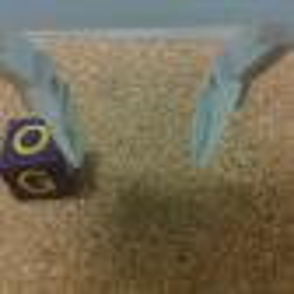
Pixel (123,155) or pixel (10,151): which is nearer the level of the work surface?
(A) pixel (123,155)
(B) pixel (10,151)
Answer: (A) pixel (123,155)
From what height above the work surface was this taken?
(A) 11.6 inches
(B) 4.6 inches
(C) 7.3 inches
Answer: (C) 7.3 inches
